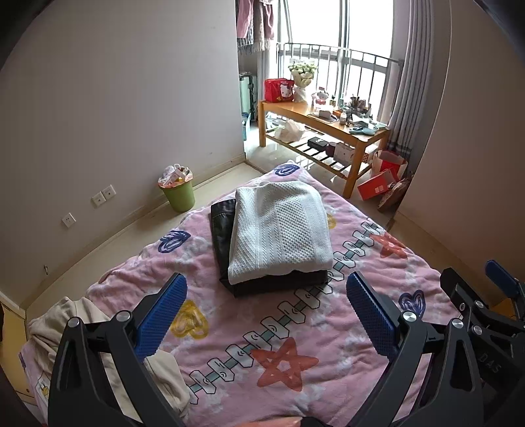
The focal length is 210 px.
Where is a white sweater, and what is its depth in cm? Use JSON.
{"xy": [279, 235], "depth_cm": 55.2}
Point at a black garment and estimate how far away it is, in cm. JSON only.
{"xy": [223, 211], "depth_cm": 71.3}
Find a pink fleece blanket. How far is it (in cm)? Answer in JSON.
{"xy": [298, 352], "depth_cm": 44.6}
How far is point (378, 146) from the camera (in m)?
1.44
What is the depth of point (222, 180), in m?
1.67
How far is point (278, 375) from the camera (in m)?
0.41
